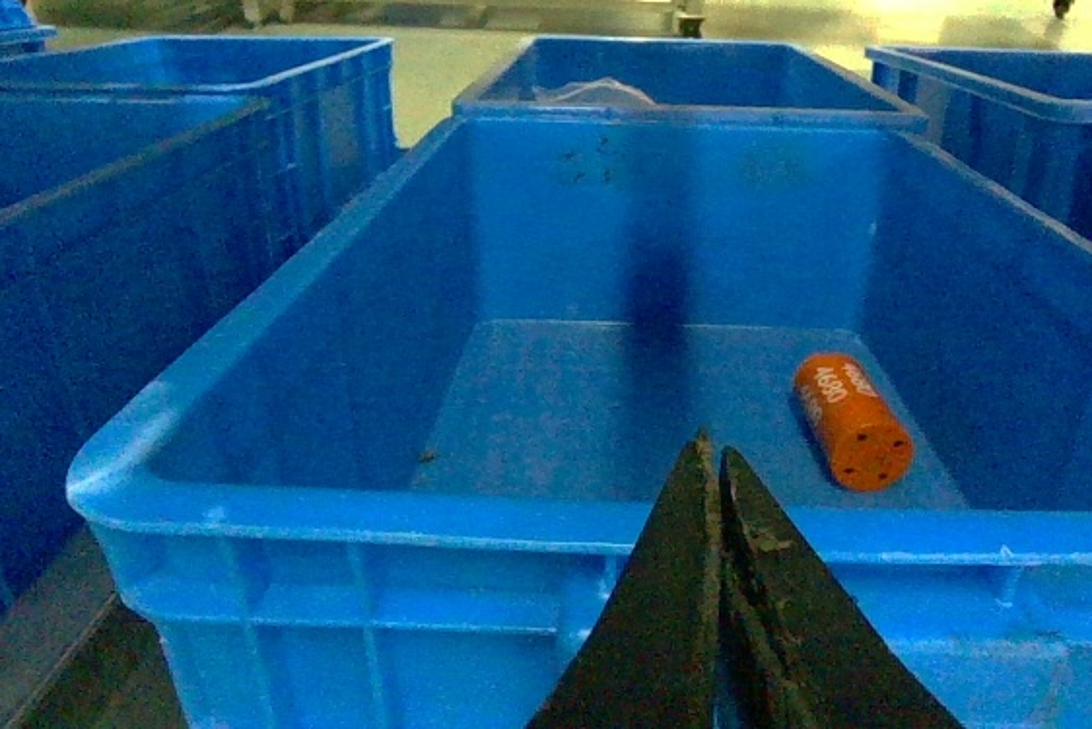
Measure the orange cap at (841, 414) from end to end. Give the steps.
Real span ≈ 8.1 cm
Edges: (804, 362), (891, 484)
Apparent span = √((891 - 804)² + (484 - 362)²) = 150 px
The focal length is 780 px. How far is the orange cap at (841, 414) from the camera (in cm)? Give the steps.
Depth = focal length · real span / apparent span = 780 · 8.1 / 150 = 42.1 cm
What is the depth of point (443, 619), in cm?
16.7
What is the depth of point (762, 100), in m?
1.011
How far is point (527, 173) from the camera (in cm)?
55.5
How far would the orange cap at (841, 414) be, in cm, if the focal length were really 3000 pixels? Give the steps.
Depth = focal length · real span / apparent span = 3000 · 8.1 / 150 = 162.0 cm
